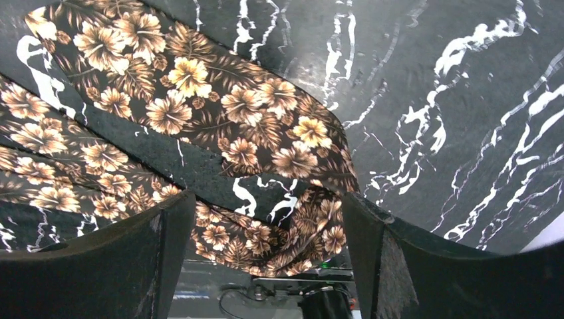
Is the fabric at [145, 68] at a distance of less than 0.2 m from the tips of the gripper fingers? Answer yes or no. Yes
